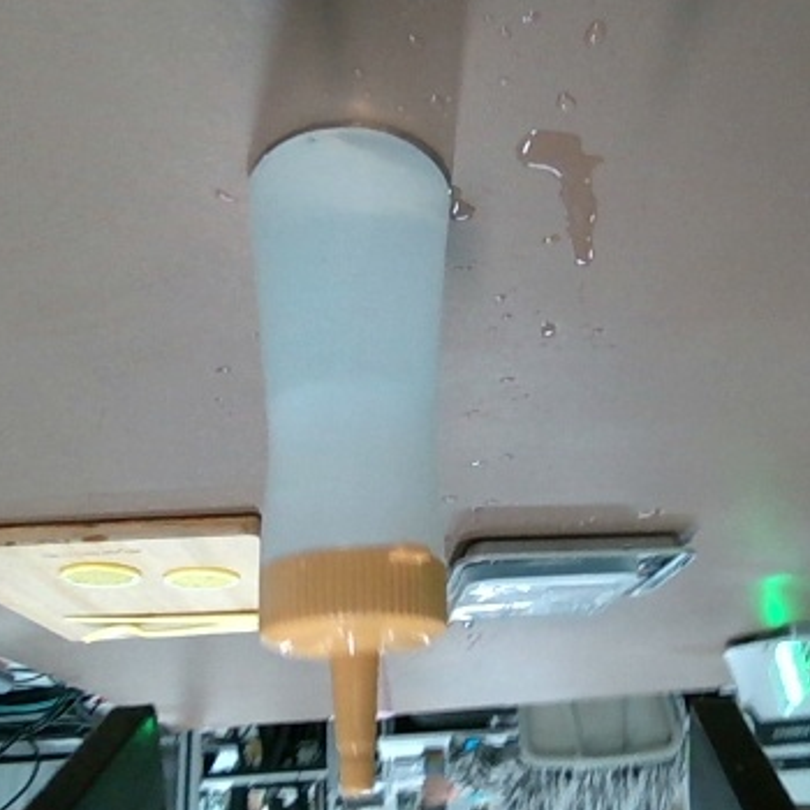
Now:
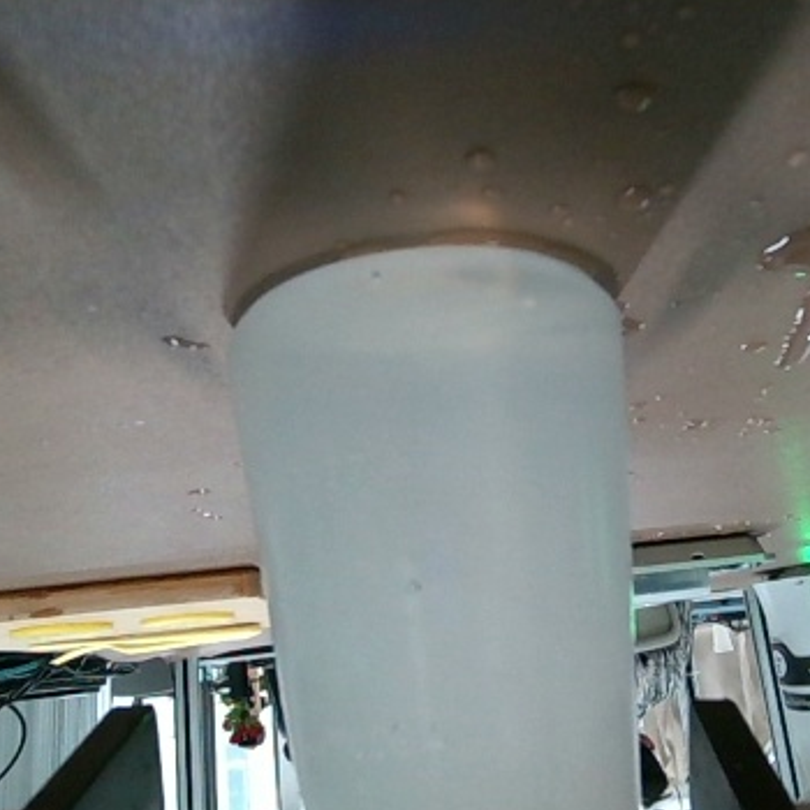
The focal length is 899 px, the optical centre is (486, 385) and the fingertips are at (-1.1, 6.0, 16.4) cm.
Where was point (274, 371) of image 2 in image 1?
[266, 211]
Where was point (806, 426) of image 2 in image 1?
[636, 346]
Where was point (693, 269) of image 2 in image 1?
[485, 163]
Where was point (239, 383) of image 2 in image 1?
[250, 222]
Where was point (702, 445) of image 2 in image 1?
[568, 362]
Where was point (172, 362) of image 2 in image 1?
[217, 211]
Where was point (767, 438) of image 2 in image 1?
[611, 355]
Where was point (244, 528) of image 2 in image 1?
[251, 439]
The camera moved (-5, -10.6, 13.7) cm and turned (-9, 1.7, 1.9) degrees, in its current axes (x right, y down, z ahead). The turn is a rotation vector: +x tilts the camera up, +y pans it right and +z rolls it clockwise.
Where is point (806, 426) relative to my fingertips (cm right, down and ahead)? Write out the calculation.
Same point in image 1: (636, 346)
Lens distortion: small
With the camera's turn undone = (636, 346) rotated by (9, -1.7, -1.9) degrees = (608, 198)
Shift in y = 198 − 426 = -228 px
Pixels from centre = 198 − 385 = -187 px
Depth = (focal length × move down − pixels from centre × move ahead) ÷ shift = (899 × (-10.6) − (-187) × 13.7) ÷ (-228) = (-9529.4 − (-2561.9)) ÷ (-228) = -6967.5 ÷ (-228) = 30.6 cm
Right of the camera = (x − centre x) × depth ÷ focal length = (806 − 486) × 30.6 ÷ 899 = 10.9 cm
Down from the camera = (y − centre y) × depth ÷ focal length = (426 − 385) × 30.6 ÷ 899 = 1.4 cm
Offset = (right, down, depth) − fingertips = (10.9, 1.4, 30.6) − (-1.1, 6.0, 16.4) = (12.0, -4.6, 14.2) cm
Would closing now pinch that exact spot? no
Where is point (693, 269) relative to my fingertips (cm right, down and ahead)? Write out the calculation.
Same point in image 1: (485, 163)
Lens distortion: small
With the camera's turn undone = (485, 163) rotated by (9, -1.7, -1.9) degrees = (447, 6)
Shift in y = 6 − 269 = -263 px
Pixels from centre = 6 − 385 = -379 px
Depth = (focal length × move down − pixels from centre × move ahead) ÷ shift = (899 × (-10.6) − (-379) × 13.7) ÷ (-263) = (-9529.4 − (-5192.3)) ÷ (-263) = -4337.1 ÷ (-263) = 16.5 cm
Right of the camera = (x − centre x) × depth ÷ focal length = (693 − 486) × 16.5 ÷ 899 = 3.8 cm
Down from the camera = (y − centre y) × depth ÷ focal length = (269 − 385) × 16.5 ÷ 899 = -2.1 cm
Offset = (right, down, depth) − fingertips = (3.8, -2.1, 16.5) − (-1.1, 6.0, 16.4) = (4.9, -8.1, 0.1) cm
Would closing now pinch that exact spot? no
